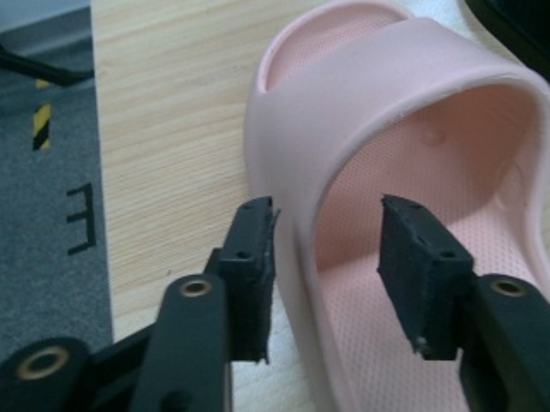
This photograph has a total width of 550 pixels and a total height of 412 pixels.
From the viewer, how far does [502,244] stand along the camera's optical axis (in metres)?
0.138

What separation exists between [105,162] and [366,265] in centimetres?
15.3

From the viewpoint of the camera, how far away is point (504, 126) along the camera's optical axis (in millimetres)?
122

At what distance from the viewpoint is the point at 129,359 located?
66 mm

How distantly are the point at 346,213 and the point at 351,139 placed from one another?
6.7cm

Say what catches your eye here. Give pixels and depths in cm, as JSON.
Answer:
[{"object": "pink slipper", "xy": [404, 172], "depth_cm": 16.3}]

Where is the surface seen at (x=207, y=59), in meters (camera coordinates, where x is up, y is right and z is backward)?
(0.096, -0.044, -0.245)

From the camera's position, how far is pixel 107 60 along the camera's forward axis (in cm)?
25.9

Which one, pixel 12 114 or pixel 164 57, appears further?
pixel 12 114

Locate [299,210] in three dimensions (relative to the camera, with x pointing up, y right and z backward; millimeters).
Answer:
(-1, 6, -95)

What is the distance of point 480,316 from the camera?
6.5 cm

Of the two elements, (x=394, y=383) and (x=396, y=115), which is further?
(x=394, y=383)

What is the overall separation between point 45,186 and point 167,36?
3.110ft

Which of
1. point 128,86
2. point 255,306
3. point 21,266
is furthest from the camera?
point 21,266

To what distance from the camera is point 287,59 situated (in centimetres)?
18.5

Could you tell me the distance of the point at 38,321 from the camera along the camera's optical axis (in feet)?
2.753

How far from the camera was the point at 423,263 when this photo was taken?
0.074 m

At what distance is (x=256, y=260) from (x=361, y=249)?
0.096 meters
